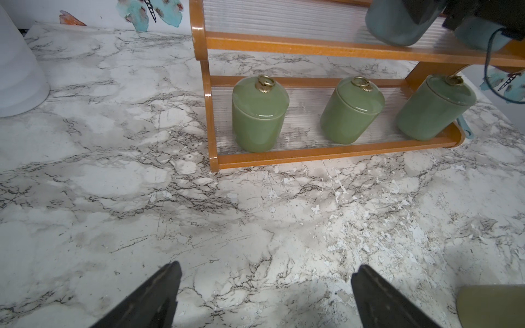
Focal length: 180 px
How far to go forward till I'm level with the green jar at <356, 103> in centimetres?
The remaining forward travel before the fingers are even with the green jar at <356, 103> is 20.7 centimeters.

what sideways move puts the gripper in line with the green jar at <356, 103> in centimetres?
With respect to the gripper tips, the lateral displacement of the green jar at <356, 103> is 12.9 centimeters right.

